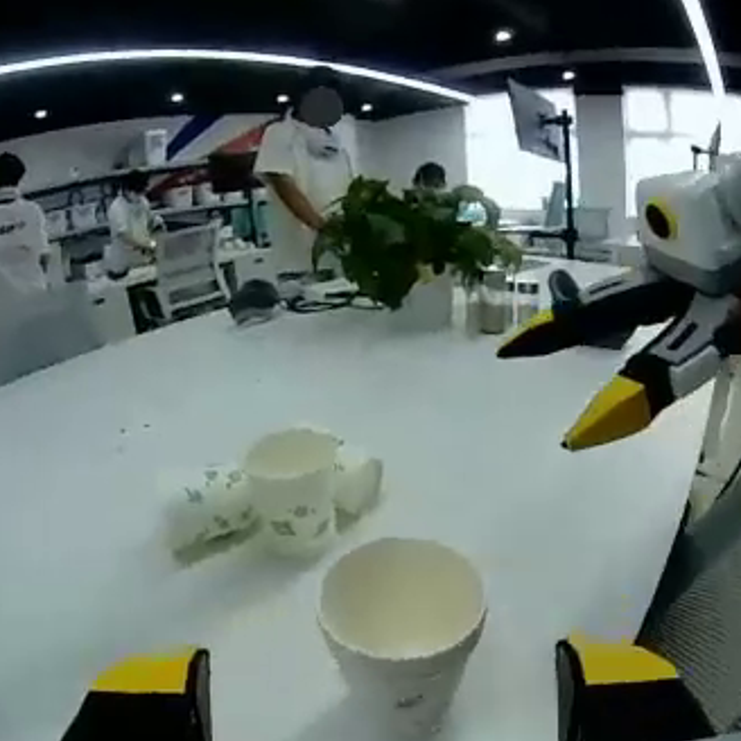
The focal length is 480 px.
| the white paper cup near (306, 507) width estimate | 58 millimetres |
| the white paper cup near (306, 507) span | 97 millimetres |
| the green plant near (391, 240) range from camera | 789 millimetres |
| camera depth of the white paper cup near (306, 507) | 333 millimetres |
